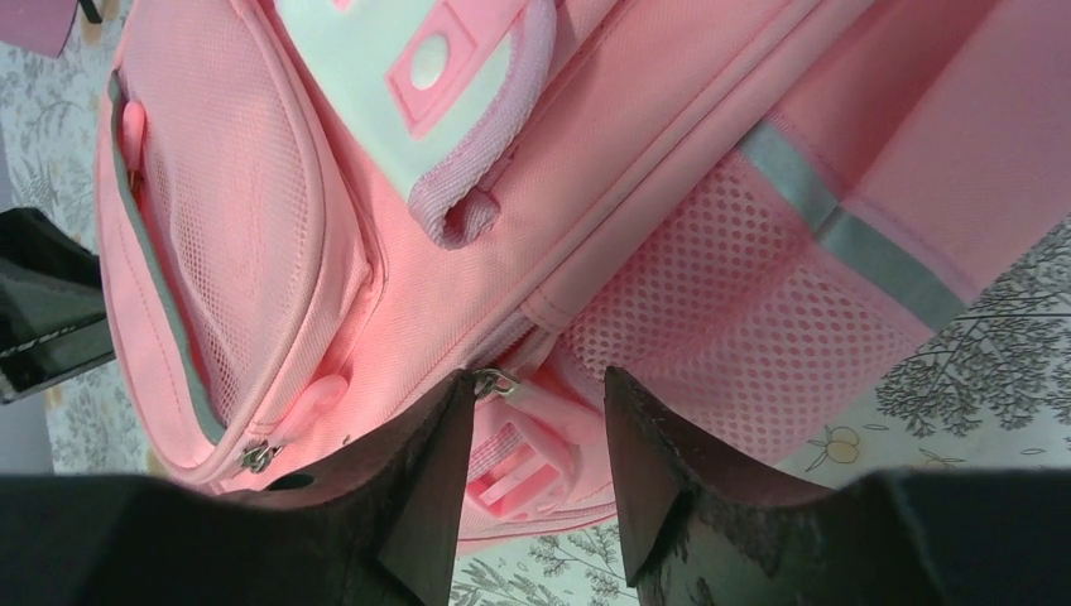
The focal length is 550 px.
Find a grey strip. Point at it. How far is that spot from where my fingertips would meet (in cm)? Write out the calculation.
Where the fingertips would meet: at (537, 376), depth ≈ 14.9 cm
Grey strip: at (845, 236), depth ≈ 11.9 cm
Forward = object depth − fingertip depth = 11.9 − 14.9 = -3.0 cm
Right of the fingertips ≈ 6.8 cm
Down from the fingertips ≈ -3.4 cm
Straight-line distance = √(forward² + right² + down²) = √((-3.0)² + 6.8² + (-3.4)²) = 8.2 cm
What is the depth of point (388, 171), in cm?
13.6
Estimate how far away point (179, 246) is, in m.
0.198
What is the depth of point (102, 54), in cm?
47.1
